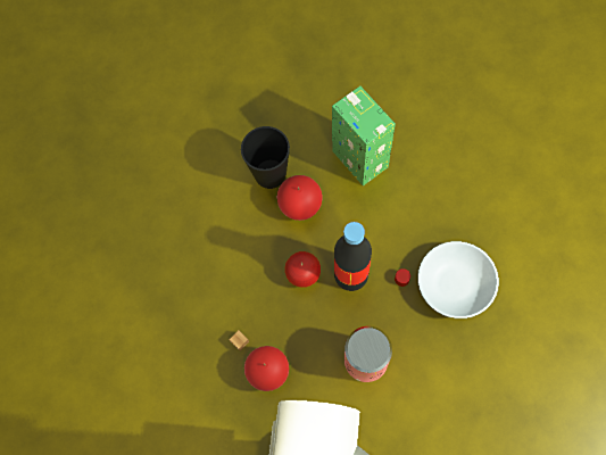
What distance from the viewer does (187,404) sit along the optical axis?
1.280 m

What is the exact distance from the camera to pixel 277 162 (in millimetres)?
1418

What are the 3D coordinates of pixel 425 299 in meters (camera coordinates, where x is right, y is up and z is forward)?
(0.207, -0.122, 1.283)

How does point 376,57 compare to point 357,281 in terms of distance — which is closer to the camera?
point 357,281

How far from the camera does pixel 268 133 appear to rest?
4.397 ft

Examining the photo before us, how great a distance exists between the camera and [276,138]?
1.345 meters

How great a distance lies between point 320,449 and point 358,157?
2.103ft

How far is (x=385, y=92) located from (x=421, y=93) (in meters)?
0.067

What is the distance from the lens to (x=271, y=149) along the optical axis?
1387 millimetres

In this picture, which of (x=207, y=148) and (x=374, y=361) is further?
(x=207, y=148)

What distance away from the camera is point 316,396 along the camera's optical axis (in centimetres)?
127.5

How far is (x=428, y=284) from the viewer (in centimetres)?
131.8

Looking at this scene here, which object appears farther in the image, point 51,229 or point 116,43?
point 116,43

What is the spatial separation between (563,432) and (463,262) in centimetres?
32.3

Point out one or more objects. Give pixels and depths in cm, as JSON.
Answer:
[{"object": "cup", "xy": [266, 155], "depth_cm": 140.4}, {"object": "bottle", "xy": [353, 258], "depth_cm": 118.3}, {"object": "box", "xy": [362, 135], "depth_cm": 123.9}, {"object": "can", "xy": [367, 354], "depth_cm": 118.6}]

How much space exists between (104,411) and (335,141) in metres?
0.616

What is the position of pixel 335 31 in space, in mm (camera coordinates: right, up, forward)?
(65, 388, 1512)

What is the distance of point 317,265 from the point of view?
1.305 meters
